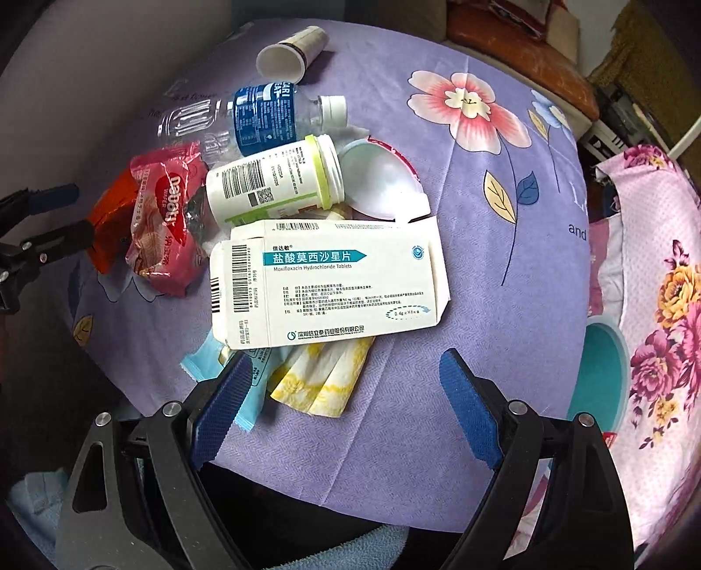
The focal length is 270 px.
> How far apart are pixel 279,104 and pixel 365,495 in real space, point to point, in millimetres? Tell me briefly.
The Euclidean distance from pixel 279,104 to pixel 365,495 measures 288 millimetres.
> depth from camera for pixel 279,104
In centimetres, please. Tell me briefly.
From where the picture was taken, pixel 279,104 is about 16.1 centimetres away.
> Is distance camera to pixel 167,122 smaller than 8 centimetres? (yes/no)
no
